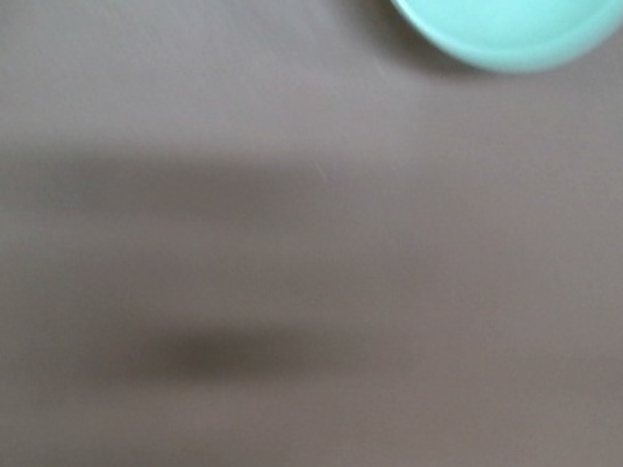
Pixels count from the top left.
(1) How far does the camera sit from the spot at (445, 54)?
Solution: About 0.340 m
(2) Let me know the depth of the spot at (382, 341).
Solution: About 0.371 m
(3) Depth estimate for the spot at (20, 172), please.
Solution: About 0.319 m
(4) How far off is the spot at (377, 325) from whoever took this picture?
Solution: About 0.368 m
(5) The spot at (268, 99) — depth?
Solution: About 0.331 m
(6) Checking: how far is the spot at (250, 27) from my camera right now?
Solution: About 0.322 m
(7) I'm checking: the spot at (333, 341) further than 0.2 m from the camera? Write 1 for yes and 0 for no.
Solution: 1
